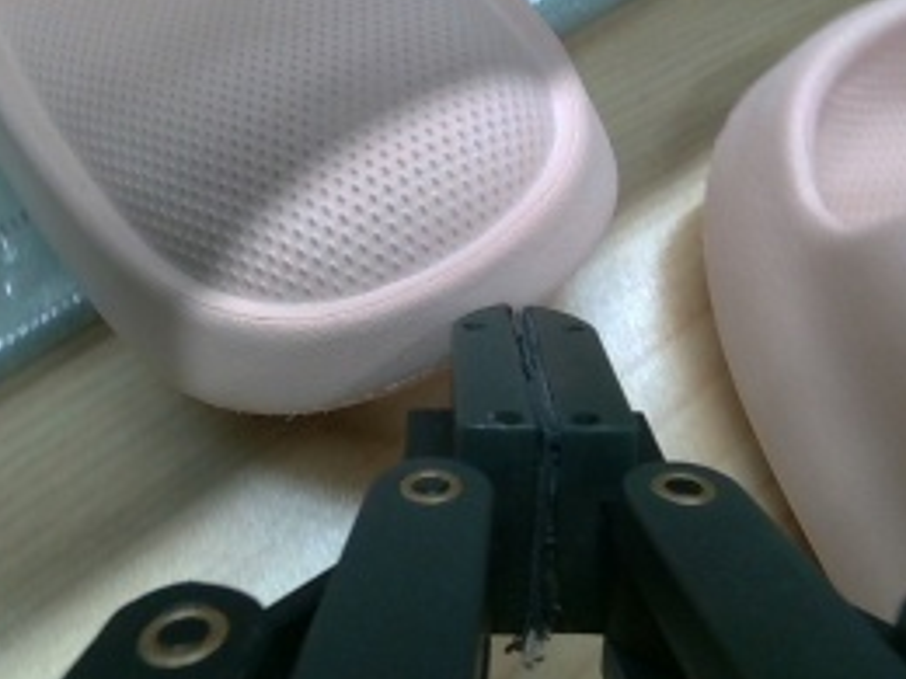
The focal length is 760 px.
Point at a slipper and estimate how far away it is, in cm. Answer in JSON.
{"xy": [301, 144], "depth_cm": 10.9}
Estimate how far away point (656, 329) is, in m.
0.144
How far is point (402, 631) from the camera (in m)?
0.058
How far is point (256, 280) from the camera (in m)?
0.105
